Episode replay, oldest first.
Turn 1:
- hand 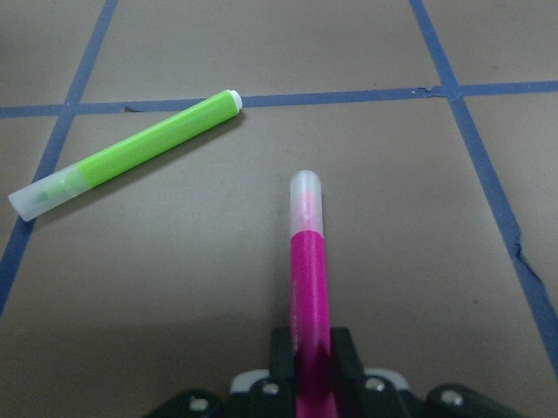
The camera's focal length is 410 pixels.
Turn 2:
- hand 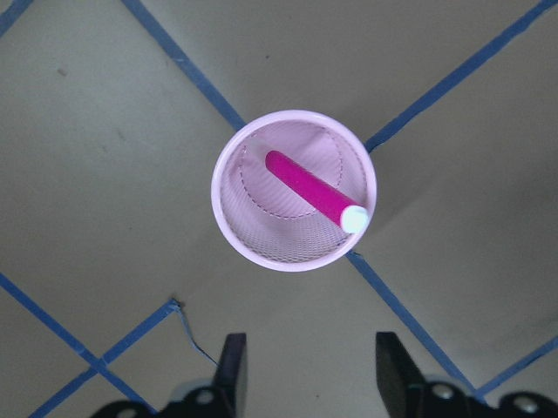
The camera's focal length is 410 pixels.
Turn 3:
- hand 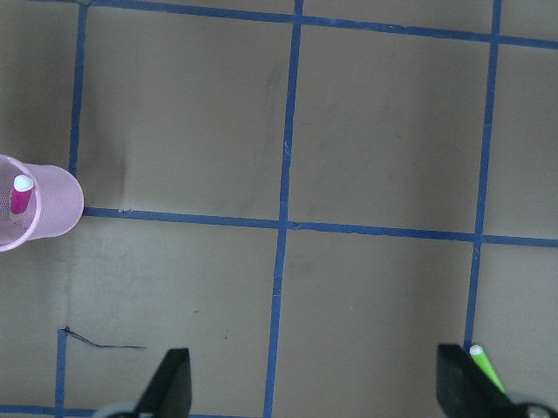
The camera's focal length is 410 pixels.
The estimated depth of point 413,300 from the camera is 49.2 cm.
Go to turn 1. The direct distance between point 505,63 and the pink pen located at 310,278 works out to 20.5 cm.
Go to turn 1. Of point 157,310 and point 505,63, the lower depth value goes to point 157,310.
